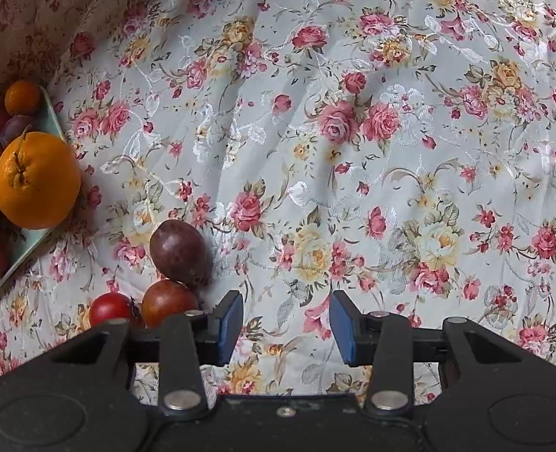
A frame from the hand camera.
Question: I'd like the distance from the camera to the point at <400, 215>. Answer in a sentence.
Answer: The point at <400, 215> lies at roughly 20.8 centimeters from the camera.

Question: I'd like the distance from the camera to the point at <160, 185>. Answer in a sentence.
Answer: The point at <160, 185> lies at roughly 23.0 centimeters from the camera.

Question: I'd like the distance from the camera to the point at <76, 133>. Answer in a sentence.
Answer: The point at <76, 133> lies at roughly 24.5 centimeters from the camera.

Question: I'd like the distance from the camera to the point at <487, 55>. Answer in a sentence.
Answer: The point at <487, 55> lies at roughly 21.2 centimeters from the camera.

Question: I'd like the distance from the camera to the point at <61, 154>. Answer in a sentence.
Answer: The point at <61, 154> lies at roughly 19.0 centimeters from the camera.

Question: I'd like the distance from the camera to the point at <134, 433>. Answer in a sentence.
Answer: The point at <134, 433> lies at roughly 4.6 centimeters from the camera.

